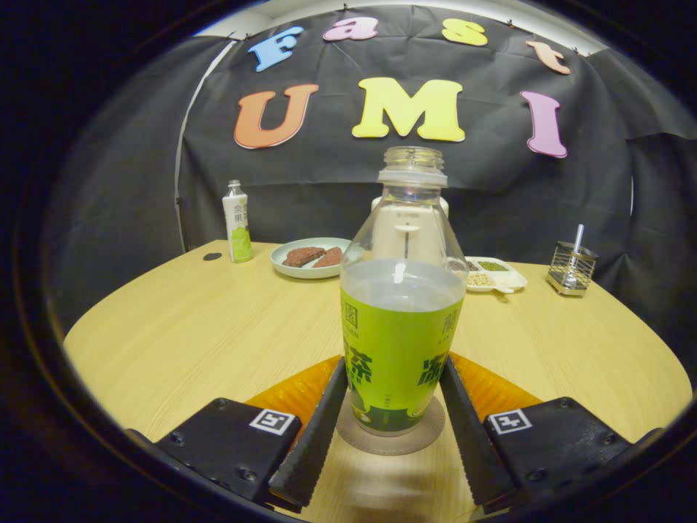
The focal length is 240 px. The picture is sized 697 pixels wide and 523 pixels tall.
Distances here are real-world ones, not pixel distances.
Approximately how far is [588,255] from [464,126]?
0.53 metres

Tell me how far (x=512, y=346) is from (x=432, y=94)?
76.7 centimetres

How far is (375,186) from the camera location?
0.63 m

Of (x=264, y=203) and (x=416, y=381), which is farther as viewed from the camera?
(x=264, y=203)

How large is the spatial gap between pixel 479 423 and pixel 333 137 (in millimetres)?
753

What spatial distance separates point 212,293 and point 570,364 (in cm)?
56.0

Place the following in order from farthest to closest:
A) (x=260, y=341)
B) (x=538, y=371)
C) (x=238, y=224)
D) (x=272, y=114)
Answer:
(x=272, y=114) → (x=238, y=224) → (x=260, y=341) → (x=538, y=371)

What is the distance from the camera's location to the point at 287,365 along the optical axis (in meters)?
0.22

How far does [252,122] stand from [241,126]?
0.05 meters

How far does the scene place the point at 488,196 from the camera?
567 mm

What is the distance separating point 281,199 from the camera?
0.70 m

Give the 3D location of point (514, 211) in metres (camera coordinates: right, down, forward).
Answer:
(0.487, -0.179, 0.563)

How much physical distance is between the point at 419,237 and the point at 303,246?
1.604ft

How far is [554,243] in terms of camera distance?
21.74 inches

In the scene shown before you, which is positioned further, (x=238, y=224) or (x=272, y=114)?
(x=272, y=114)

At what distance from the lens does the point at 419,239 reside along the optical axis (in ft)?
0.31

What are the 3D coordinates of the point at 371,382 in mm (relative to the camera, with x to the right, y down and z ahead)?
(9, 71, 106)

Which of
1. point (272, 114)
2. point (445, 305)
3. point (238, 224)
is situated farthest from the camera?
point (272, 114)

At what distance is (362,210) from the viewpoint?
0.66m

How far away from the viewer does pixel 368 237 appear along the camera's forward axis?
0.337 ft

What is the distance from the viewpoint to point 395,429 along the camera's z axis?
0.12m

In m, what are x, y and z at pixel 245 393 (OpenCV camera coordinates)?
(-0.105, 0.137, 0.169)

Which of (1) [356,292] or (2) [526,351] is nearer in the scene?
(1) [356,292]
